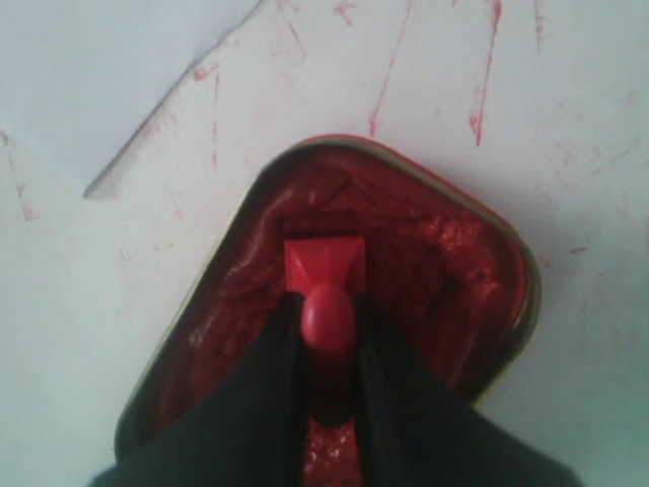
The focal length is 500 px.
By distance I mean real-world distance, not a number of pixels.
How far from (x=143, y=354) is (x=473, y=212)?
12.1cm

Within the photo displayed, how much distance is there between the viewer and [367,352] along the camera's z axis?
0.301 ft

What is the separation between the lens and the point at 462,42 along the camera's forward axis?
0.474 feet

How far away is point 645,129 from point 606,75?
0.02 metres

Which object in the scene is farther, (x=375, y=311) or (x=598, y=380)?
(x=598, y=380)

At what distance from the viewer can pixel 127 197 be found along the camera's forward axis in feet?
0.55

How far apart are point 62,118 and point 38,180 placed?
2.3 cm

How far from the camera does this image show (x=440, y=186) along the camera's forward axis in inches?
5.52

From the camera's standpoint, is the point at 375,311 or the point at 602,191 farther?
the point at 602,191

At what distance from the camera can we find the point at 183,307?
0.17m

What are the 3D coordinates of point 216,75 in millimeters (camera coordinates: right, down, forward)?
(-34, -46, 158)

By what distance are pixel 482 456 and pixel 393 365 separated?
24 millimetres

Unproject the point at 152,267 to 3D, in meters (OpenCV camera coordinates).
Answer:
(-0.058, 0.015, 0.170)

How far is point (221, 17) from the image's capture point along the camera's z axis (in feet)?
0.51

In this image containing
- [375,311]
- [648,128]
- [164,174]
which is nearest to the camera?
[375,311]

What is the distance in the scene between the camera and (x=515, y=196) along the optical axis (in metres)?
0.15

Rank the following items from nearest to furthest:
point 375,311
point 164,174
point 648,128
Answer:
1. point 375,311
2. point 648,128
3. point 164,174

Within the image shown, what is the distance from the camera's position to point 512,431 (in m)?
0.16

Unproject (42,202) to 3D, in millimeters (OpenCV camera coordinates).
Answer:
(-97, -7, 174)

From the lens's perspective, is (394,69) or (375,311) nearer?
(375,311)

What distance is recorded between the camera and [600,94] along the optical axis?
141 mm

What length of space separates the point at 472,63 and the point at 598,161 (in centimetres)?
4.5

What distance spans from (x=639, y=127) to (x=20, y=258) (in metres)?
0.20
